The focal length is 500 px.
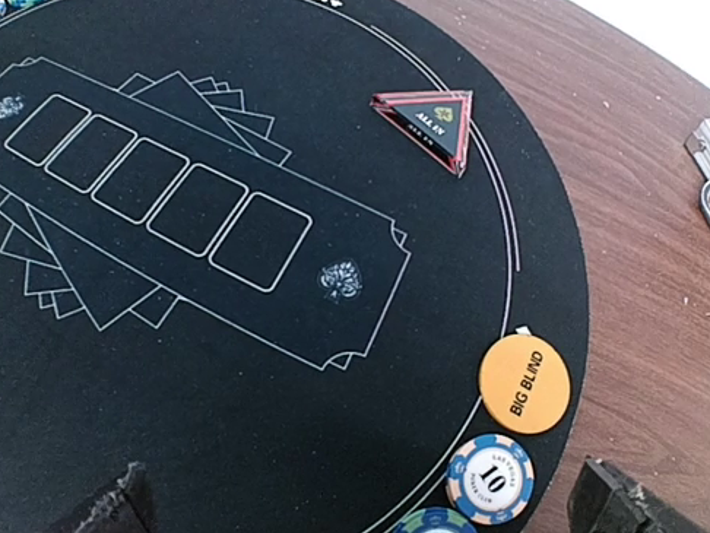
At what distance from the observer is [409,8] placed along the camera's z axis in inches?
13.82

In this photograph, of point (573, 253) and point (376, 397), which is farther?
point (573, 253)

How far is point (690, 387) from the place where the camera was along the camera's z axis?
0.24 meters

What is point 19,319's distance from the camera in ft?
0.61

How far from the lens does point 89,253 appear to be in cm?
20.8

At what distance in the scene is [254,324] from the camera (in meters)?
0.21

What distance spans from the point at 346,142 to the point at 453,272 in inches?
3.64

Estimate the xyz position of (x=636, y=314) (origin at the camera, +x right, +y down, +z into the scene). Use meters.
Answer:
(0.165, 0.030, 0.260)

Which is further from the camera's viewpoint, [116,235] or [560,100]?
[560,100]

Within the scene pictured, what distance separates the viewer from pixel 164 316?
0.668 ft

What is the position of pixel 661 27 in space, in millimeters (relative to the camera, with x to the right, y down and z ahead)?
(332, -254, 420)

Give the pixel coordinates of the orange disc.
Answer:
[525, 384]

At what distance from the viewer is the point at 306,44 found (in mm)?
301

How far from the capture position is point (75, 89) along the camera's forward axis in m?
0.25

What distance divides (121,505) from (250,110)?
0.750 ft

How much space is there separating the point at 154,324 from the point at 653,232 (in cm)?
30.7

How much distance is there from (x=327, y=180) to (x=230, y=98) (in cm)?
7.8

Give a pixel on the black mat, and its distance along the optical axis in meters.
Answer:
(252,373), 0.201 meters

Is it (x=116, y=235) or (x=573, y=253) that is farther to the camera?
(x=573, y=253)
